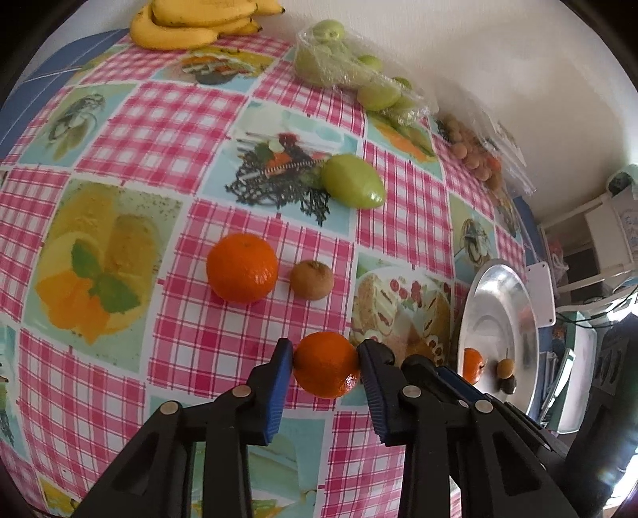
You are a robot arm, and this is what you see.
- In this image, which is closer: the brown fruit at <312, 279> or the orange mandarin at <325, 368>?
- The orange mandarin.
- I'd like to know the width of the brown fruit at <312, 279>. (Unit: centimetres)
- Somewhere near 2.7 centimetres.
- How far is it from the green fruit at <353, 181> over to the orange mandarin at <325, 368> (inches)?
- Estimated: 4.9 inches.
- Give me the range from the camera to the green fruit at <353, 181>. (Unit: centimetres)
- 16.4 centimetres.
